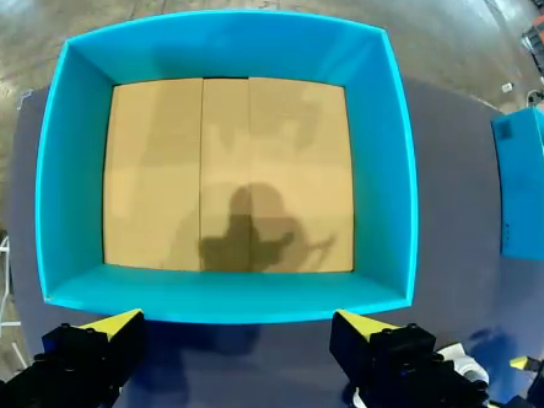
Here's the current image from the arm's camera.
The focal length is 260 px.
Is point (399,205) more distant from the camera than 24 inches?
Nope.
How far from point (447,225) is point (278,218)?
Somewhere around 12.3 inches.
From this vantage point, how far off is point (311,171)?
Roughly 13.8 inches.
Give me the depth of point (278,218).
The depth is 13.4 inches.
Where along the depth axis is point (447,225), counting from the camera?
Around 15.2 inches.
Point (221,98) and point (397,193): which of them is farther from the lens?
It would be point (221,98).
